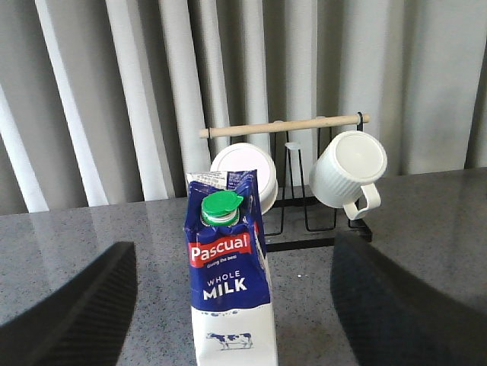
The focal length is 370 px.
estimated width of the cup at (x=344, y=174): 9 cm
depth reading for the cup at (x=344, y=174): 46 cm
